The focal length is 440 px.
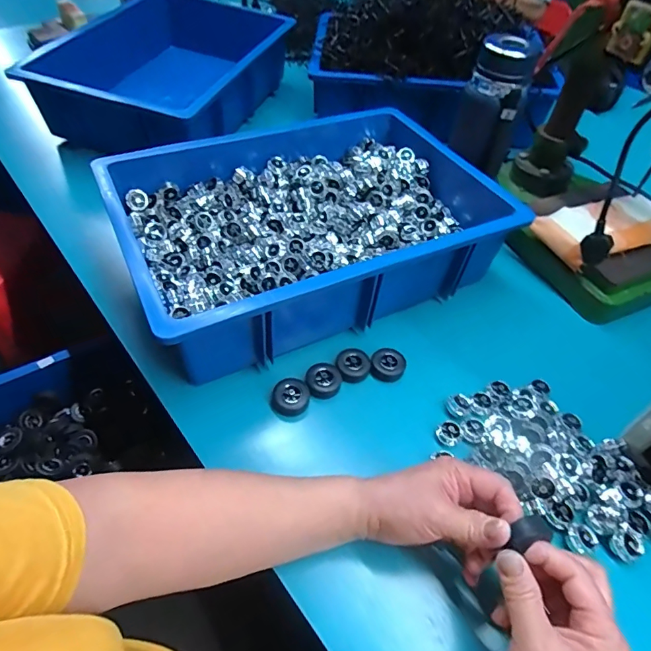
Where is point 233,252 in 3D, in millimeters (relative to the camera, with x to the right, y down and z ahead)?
(-115, -91, 553)

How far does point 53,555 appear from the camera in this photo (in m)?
0.255

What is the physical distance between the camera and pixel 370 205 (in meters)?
0.625

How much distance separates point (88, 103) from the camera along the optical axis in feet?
2.455

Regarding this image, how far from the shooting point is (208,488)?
332 millimetres

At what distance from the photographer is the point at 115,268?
0.701 metres

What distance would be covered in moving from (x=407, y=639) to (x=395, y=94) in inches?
32.08

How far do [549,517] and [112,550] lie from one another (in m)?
0.357

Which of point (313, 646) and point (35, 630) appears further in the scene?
point (313, 646)

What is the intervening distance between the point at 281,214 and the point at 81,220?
1.349ft

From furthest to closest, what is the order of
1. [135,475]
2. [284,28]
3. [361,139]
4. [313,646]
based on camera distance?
1. [284,28]
2. [361,139]
3. [313,646]
4. [135,475]

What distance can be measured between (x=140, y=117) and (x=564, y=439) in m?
0.755

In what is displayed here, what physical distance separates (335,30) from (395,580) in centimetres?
92.4

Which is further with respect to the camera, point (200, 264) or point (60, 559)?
point (200, 264)

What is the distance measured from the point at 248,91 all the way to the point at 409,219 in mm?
477

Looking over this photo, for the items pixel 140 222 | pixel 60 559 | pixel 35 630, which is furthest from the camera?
pixel 140 222

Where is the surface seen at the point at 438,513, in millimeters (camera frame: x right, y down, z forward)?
(82, 137, 321)

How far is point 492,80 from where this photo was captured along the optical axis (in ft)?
1.889

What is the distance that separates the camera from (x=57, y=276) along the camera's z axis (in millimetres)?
1161

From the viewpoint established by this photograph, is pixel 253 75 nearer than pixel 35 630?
No

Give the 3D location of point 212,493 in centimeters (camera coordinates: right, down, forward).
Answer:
(-8.5, 12.6, 33.1)

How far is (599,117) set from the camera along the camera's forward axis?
3.302 feet

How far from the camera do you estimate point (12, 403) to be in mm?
666
